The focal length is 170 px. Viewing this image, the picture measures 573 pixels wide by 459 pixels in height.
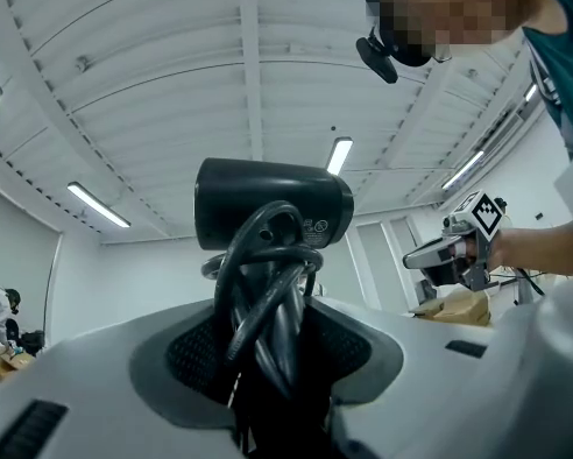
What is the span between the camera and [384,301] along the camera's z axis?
3.413m

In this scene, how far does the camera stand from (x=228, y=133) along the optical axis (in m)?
1.607

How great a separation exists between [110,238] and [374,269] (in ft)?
19.713

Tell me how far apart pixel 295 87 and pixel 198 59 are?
0.857 metres

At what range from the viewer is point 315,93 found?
1.381 metres

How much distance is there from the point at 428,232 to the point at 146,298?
6735 millimetres

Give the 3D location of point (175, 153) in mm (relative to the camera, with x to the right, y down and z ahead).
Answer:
(-1255, -848, 1651)

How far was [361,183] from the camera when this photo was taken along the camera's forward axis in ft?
10.190

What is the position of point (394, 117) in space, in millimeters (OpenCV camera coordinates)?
(1370, -1358, 1759)

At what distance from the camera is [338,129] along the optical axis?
185.4 centimetres

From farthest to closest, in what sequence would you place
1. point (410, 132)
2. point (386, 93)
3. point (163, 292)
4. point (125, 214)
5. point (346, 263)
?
1. point (346, 263)
2. point (163, 292)
3. point (125, 214)
4. point (410, 132)
5. point (386, 93)

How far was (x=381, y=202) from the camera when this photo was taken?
13.060ft

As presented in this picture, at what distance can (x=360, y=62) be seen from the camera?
1.116 m

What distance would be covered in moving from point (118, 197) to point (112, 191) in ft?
0.457

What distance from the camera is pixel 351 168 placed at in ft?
8.548

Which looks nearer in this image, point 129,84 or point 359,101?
point 129,84

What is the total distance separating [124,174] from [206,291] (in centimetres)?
240.9

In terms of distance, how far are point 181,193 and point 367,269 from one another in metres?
3.765

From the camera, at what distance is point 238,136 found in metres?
1.676

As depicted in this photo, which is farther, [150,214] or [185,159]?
[150,214]

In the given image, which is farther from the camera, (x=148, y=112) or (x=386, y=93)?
(x=386, y=93)

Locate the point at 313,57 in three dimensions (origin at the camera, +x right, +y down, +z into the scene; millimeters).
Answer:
(253, -1395, 1054)

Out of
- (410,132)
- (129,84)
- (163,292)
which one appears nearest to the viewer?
(129,84)
